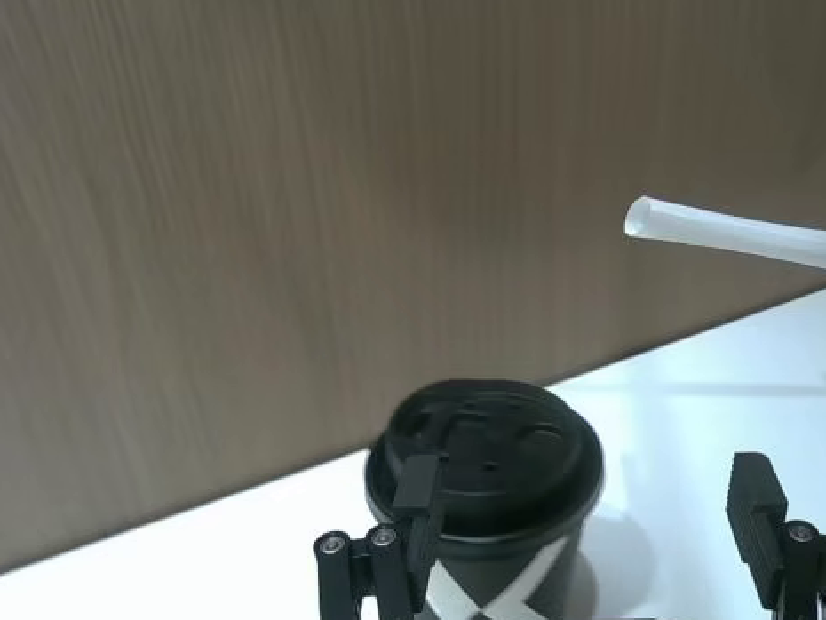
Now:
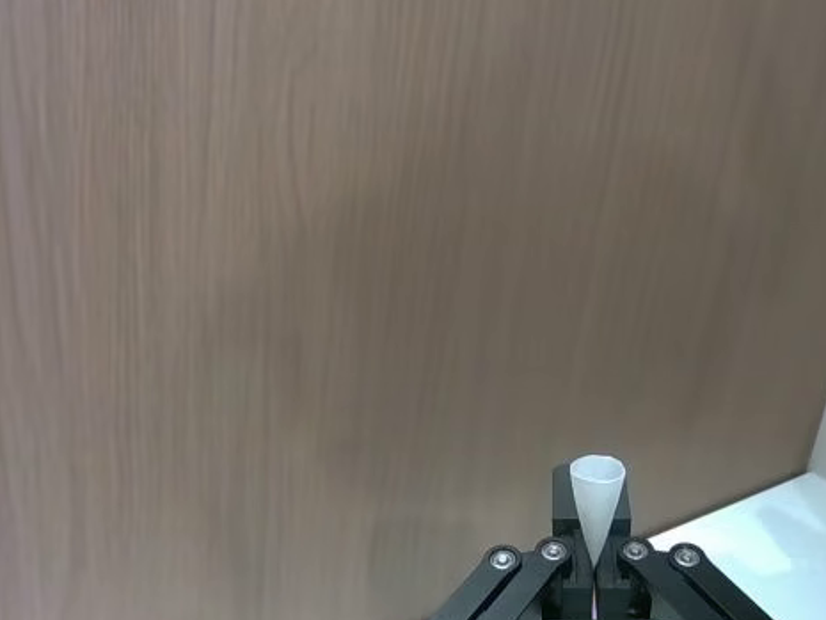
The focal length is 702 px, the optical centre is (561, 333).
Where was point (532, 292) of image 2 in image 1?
out of view
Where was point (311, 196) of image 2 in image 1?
out of view
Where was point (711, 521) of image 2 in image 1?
out of view
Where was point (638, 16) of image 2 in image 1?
out of view
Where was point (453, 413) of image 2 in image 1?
[521, 136]
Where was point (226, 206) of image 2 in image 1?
out of view
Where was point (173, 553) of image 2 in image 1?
[226, 289]
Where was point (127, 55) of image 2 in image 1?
out of view
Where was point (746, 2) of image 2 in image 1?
out of view
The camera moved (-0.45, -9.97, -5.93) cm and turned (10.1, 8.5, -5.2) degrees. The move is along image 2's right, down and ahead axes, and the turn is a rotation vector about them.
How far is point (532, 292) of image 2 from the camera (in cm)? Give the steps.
Match in image 1: out of view, so can't triangulate
Estimated depth ≈ 47.9 cm
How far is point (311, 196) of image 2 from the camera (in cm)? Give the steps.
Match in image 1: out of view, so can't triangulate
Estimated depth ≈ 35.8 cm
